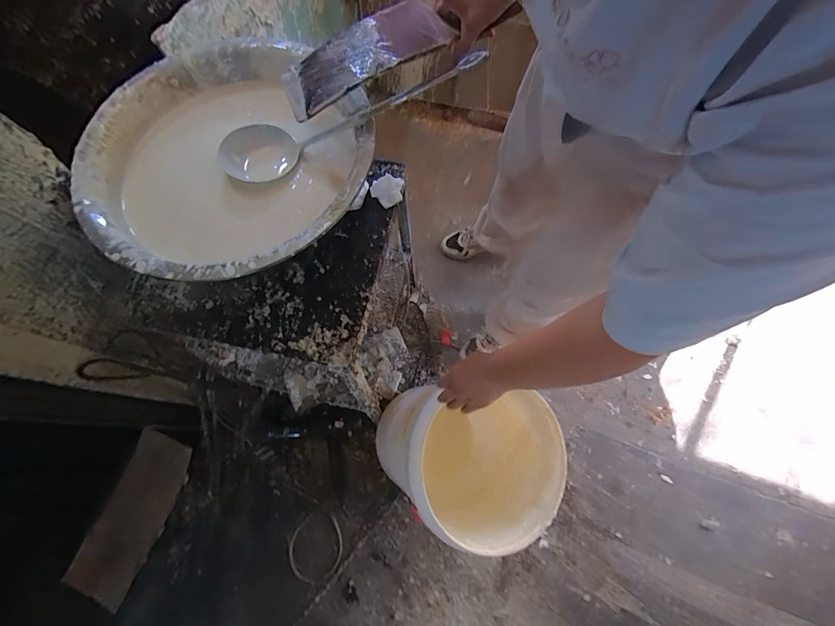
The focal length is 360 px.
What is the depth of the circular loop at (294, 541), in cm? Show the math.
Edge pixels: (315, 508), (315, 586)
Actual span ~ 20.1 cm
Span in pixels = 586 - 508 = 78 px
Depth = focal length * actual span / span in pixels = 360 * 20.1 / 78 = 92.8 cm
